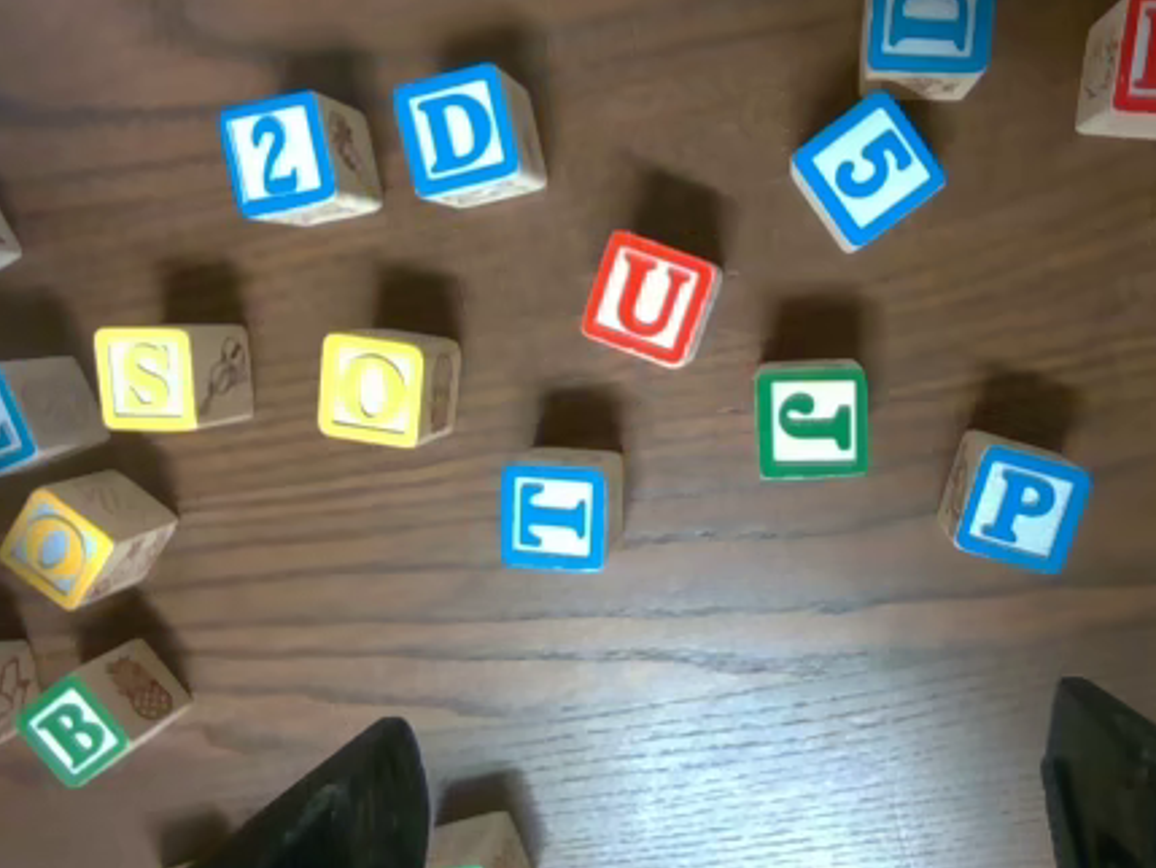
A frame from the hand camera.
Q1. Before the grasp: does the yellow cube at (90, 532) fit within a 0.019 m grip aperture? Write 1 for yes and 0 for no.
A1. 0

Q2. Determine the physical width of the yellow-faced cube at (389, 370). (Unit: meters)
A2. 0.038

